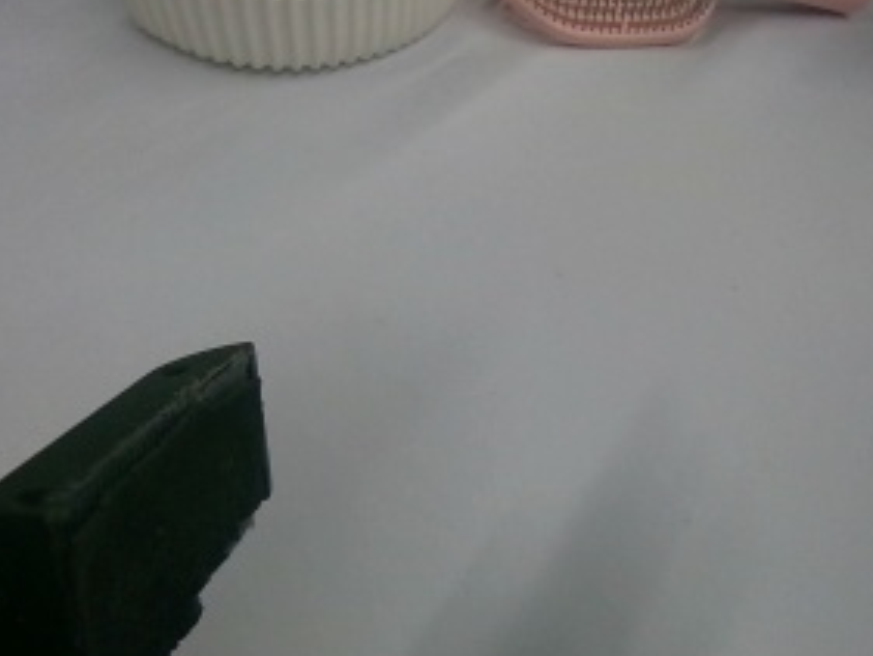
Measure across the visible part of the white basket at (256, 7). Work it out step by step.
True size ≈ 12.6 cm
Edges: (128, 9), (448, 9)
Size in the image = 448 - 128 = 320 px
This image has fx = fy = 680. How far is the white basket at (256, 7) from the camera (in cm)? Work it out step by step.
Distance = focal length × true size / size in the image = 680 × 12.6 / 320 = 26.8 cm
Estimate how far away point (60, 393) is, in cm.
16.8
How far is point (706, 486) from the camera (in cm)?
17.8
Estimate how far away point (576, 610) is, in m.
0.152
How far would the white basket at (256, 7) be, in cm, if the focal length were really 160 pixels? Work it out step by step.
Distance = focal length × true size / size in the image = 160 × 12.6 / 320 = 6.3 cm
